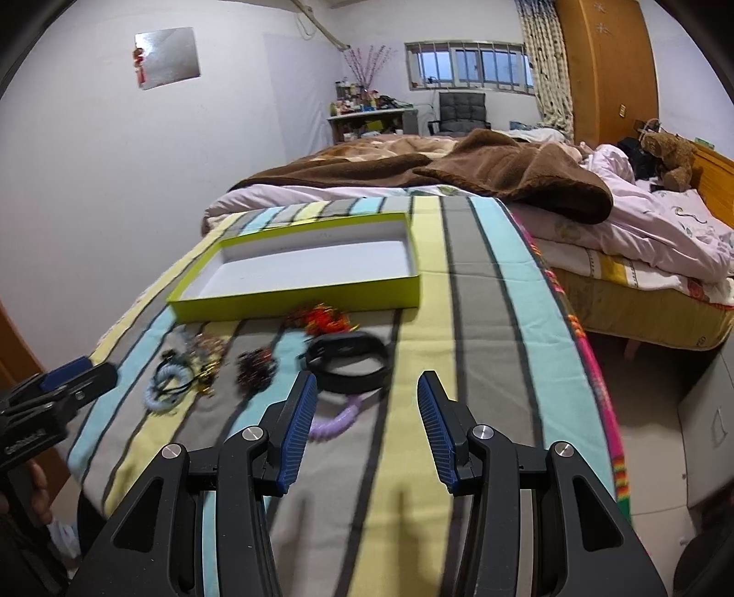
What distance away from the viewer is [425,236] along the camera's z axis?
358 millimetres

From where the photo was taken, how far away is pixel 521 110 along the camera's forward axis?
1752 millimetres

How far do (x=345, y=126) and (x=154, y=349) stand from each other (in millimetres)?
2690

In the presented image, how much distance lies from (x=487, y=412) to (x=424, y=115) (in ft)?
9.190

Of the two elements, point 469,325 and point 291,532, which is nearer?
point 291,532

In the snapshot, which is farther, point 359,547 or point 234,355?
point 234,355

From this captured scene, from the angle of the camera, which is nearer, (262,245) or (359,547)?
(359,547)

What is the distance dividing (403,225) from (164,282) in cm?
38.2

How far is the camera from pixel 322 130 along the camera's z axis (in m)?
2.117

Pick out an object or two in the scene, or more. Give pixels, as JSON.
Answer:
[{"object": "dark beaded bracelet", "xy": [257, 365]}, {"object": "teddy bear", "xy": [665, 152]}, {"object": "grey cabinet", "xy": [707, 413]}, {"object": "black band", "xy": [349, 361]}, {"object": "pale blue coil bracelet", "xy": [163, 395]}, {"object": "purple coil bracelet", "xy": [333, 425]}]

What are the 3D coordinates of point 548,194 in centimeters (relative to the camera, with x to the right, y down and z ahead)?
(37.8, -23.6, 45.8)

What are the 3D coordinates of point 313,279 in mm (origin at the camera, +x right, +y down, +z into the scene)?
(-57, -32, 306)

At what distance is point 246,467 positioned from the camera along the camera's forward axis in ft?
0.201

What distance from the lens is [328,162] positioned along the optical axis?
0.871 metres

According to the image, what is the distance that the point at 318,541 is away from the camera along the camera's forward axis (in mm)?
111

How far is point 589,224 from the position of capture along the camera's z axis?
1.480 ft

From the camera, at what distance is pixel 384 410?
17.6 centimetres

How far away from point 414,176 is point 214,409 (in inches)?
27.99
